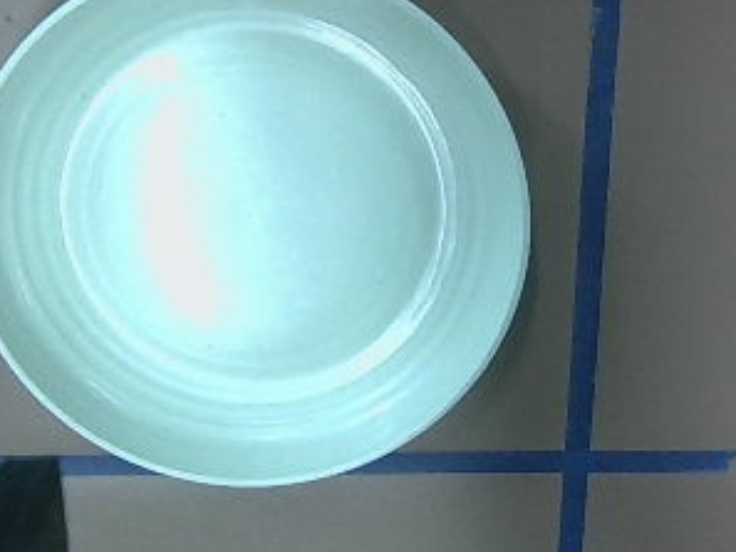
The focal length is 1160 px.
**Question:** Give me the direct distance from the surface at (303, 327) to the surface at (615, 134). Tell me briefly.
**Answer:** The distance is about 13cm.

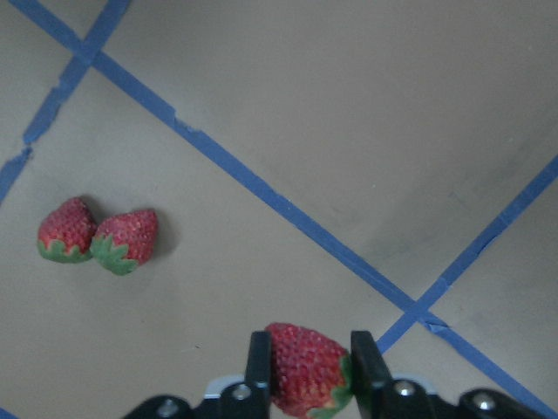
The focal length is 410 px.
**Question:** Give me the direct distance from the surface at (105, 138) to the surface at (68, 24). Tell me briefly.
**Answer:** The distance is about 6cm.

